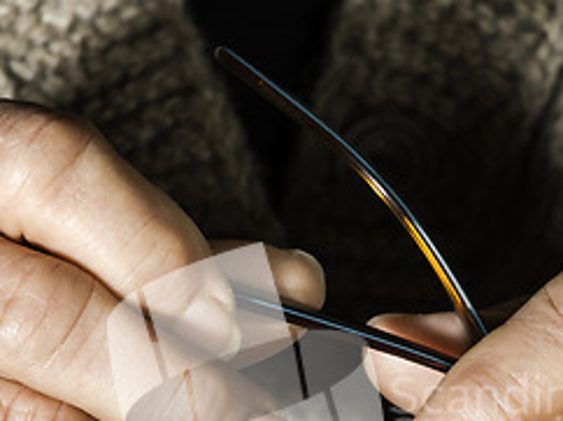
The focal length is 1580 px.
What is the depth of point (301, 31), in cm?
38.8
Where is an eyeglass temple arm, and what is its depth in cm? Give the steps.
Location: (364, 173)
Opposite edges: (224, 47), (487, 333)
Apparent size = √((487 - 224)² + (333 - 47)²) = 389 px
Actual size ≈ 7.1 cm
Distance from the camera = focal length · actual size / apparent size = 1580 · 7.1 / 389 = 28.8 cm
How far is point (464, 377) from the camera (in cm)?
27.3
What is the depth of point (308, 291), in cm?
27.7
